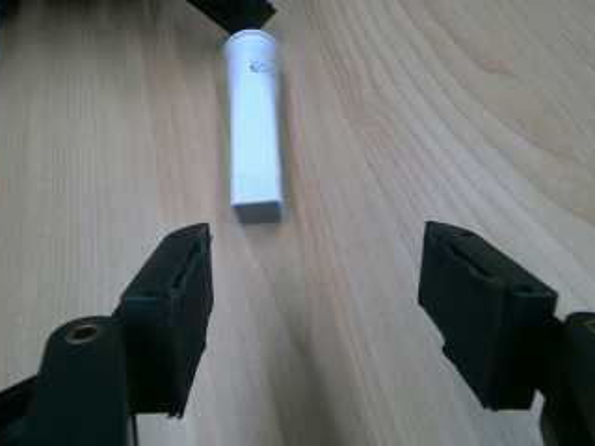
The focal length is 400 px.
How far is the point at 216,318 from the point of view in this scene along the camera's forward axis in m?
0.147

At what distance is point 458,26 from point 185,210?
0.171 meters

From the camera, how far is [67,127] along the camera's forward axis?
0.193 m

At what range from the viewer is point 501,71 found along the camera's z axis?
19.9 cm

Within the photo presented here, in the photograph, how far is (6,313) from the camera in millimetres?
151

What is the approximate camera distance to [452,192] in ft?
0.554

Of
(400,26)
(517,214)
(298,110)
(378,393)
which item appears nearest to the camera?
(378,393)

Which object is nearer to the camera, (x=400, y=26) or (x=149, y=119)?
(x=149, y=119)

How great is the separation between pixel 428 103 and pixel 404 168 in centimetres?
4.0

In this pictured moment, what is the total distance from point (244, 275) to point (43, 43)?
187 mm

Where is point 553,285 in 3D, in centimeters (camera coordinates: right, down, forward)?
(9.3, 2.3, 15.0)

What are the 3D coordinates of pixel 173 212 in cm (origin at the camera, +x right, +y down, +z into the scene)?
(-5.2, -0.4, 16.9)

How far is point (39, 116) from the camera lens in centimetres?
19.7

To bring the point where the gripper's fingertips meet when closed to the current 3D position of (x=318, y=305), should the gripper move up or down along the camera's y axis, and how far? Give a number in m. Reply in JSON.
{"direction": "down", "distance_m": 0.022}

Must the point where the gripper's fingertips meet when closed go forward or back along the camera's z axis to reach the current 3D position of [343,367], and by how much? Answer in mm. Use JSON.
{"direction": "forward", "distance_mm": 26}

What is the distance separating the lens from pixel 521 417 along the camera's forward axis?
125 mm

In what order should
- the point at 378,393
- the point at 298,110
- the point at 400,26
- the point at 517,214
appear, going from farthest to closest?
1. the point at 400,26
2. the point at 298,110
3. the point at 517,214
4. the point at 378,393

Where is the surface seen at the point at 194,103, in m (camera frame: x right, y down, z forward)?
(-0.051, -0.059, 0.197)

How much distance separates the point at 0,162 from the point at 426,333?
202mm

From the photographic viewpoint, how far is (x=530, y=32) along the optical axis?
21.1cm

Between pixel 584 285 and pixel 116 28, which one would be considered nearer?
pixel 584 285

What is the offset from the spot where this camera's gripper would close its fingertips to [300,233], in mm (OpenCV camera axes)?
(-3, -4, 50)

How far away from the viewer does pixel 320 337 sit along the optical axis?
143 millimetres

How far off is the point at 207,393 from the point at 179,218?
0.070m

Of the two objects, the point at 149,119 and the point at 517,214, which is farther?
the point at 149,119

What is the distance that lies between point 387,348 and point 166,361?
0.303ft

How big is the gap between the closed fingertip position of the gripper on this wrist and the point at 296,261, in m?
0.045
